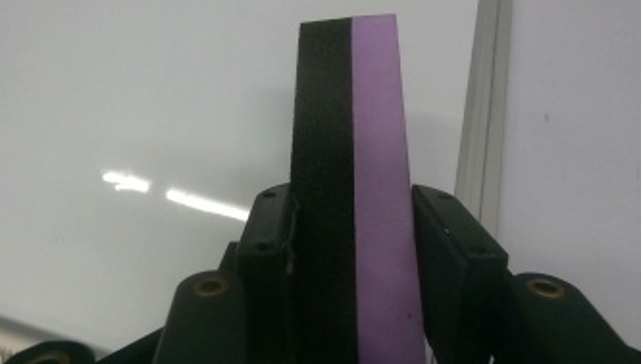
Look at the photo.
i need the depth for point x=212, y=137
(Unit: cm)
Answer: Depth: 18.6 cm.
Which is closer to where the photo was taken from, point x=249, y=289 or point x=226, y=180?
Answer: The nearer one is point x=249, y=289.
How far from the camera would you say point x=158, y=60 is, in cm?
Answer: Close to 20.8 cm.
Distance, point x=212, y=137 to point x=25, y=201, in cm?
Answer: Approximately 8.1 cm.
